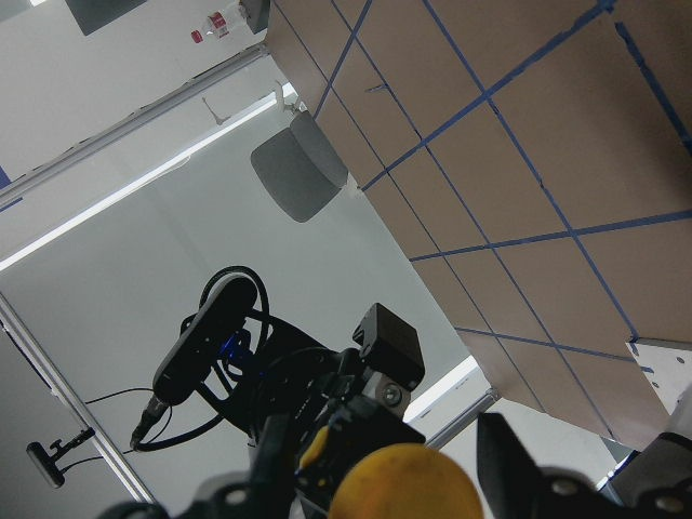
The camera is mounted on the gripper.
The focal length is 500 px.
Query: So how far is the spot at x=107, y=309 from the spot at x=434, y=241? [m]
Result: Straight line: 1.82 m.
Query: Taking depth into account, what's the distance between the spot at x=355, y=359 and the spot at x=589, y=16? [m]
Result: Just about 0.46 m.
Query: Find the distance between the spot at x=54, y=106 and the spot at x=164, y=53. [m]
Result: Straight line: 0.58 m.
